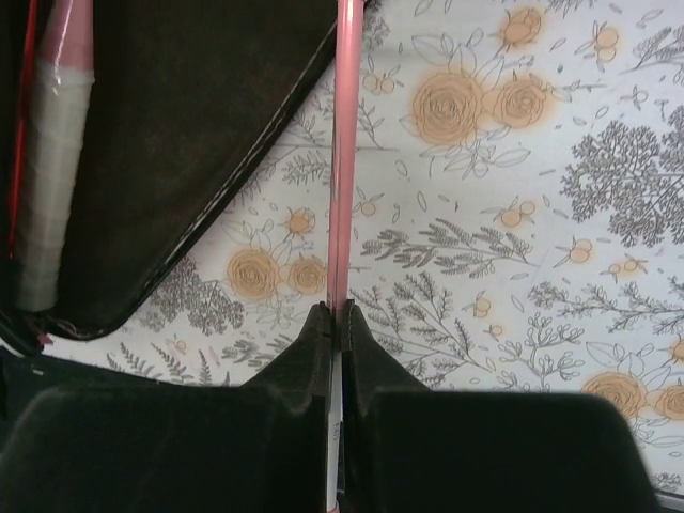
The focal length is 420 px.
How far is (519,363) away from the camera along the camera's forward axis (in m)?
0.285

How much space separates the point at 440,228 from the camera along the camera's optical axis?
0.885 feet

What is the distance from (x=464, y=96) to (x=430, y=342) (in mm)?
161

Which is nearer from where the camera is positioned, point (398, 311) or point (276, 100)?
point (276, 100)

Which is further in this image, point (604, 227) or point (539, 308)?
point (539, 308)

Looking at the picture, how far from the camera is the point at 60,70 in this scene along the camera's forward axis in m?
0.207

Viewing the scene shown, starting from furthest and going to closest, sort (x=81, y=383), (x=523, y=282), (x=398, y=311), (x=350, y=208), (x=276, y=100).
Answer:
(x=81, y=383) → (x=398, y=311) → (x=523, y=282) → (x=276, y=100) → (x=350, y=208)

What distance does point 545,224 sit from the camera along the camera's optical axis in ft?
0.842

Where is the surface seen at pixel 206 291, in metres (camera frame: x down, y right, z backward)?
(0.023, -0.102, -0.317)

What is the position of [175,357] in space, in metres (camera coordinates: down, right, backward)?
(0.078, -0.136, -0.341)

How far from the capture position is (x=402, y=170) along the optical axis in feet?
0.867

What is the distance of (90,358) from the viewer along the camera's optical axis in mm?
359

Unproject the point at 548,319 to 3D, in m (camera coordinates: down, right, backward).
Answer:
(0.038, 0.135, -0.273)

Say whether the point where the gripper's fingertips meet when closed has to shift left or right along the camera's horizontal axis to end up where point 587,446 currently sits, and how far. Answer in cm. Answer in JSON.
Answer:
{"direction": "right", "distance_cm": 2.0}

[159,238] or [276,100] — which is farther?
[159,238]

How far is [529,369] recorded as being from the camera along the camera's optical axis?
0.285 m

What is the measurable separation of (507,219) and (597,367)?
0.118 m

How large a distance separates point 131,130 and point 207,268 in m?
0.106

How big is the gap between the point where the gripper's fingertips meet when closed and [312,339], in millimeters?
42

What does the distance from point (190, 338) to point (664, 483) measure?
1.177 ft

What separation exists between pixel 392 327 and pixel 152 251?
0.556ft

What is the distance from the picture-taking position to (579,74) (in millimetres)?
231

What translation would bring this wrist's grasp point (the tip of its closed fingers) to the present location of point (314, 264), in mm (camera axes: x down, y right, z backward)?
(-17, -18, -145)

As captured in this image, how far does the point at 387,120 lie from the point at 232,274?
0.154 metres

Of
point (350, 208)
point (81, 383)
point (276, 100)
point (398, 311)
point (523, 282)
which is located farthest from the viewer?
point (81, 383)

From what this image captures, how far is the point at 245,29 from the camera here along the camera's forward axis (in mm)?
240

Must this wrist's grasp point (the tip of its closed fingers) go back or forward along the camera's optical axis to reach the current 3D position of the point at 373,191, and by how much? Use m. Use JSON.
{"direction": "forward", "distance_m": 0.122}
